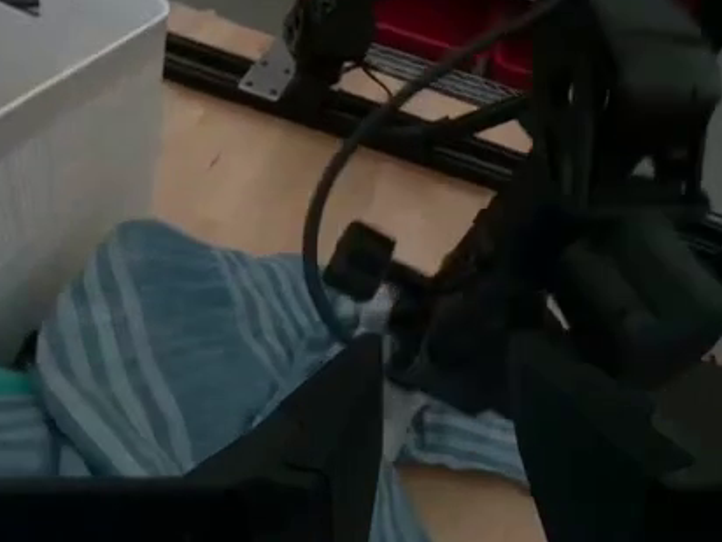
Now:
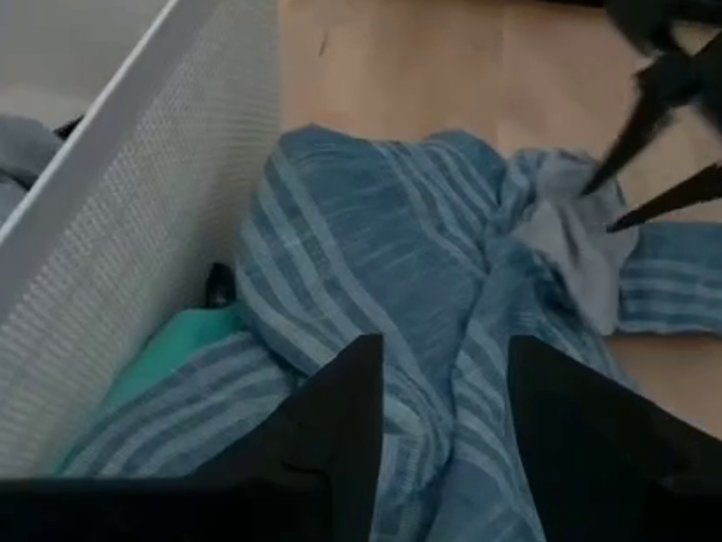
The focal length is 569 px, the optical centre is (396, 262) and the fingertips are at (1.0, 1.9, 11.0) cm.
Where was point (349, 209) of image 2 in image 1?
[168, 299]
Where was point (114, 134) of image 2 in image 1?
out of view
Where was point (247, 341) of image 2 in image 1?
[29, 401]
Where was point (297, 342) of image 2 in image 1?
[70, 408]
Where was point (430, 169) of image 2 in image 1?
[262, 280]
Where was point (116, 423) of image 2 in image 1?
out of view
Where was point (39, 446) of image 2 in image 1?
out of view
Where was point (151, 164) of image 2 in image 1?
out of view
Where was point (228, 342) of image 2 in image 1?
[7, 399]
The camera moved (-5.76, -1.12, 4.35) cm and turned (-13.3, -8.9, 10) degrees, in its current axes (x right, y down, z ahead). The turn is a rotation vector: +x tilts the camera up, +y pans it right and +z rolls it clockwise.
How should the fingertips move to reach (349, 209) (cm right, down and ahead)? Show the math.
Match in image 1: (168, 299)
Lens distortion: small
Without the rotation = (168, 299) rotated by (13.3, 8.9, -10) degrees = (262, 198)
Parallax in x = 262 − 349 = -87 px
Pixels from centre = 262 − 396 = -134 px
Depth = (focal length × move right − pixels from centre × move ahead) / parallax = (569 × (-5.76) − (-134) × 4.35) / (-87) = (-3277.44 − (-582.9)) / (-87) = -2694.54 / (-87) = 31.0 cm
Right of the camera = (x − centre x) × depth / focal length = (349 − 396) × 31.0 / 569 = -2.6 cm
Down from the camera = (y − centre y) × depth / focal length = (209 − 262) × 31.0 / 569 = -2.9 cm
Offset = (right, down, depth) − fingertips = (-2.6, -2.9, 31.0) − (1.0, 1.9, 11.0) = (-3.6, -4.8, 20.0) cm
Between the fingers? no
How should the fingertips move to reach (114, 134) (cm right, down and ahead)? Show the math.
Match in image 1: out of view, so can't triangulate
Depth by eye ≈ 21.1 cm
Right of the camera = (x − centre x) × depth / focal length = (114 − 396) × 21.1 / 569 = -10.5 cm
Down from the camera = (y − centre y) × depth / focal length = (134 − 262) × 21.1 / 569 = -4.7 cm
Offset = (right, down, depth) − fingertips = (-10.5, -4.7, 21.1) − (1.0, 1.9, 11.0) = (-11.5, -6.6, 10.1) cm
Between the fingers? no
